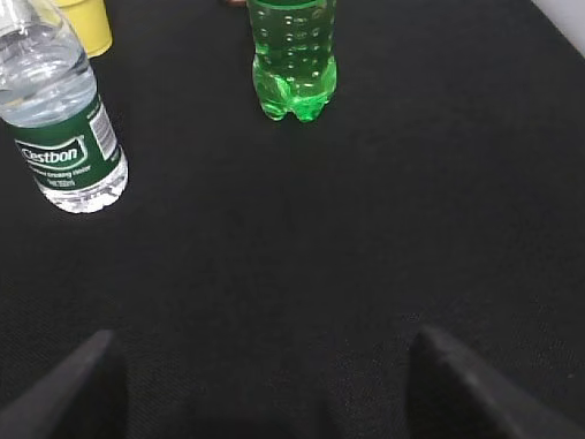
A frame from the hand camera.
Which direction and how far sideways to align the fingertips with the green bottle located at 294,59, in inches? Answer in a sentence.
Seen from the wrist camera, the green bottle located at 294,59 is offset from the fingertips by 0.9 inches right.

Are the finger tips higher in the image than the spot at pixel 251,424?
Yes.

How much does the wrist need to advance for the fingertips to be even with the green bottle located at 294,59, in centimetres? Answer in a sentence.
In the pointing direction, the distance still to close between the jaws and the green bottle located at 294,59 is 29.6 centimetres.

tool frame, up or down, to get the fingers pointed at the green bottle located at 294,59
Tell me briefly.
Move the gripper up.

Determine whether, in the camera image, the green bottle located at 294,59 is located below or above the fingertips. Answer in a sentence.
The green bottle located at 294,59 appears above the fingertips in the camera image.

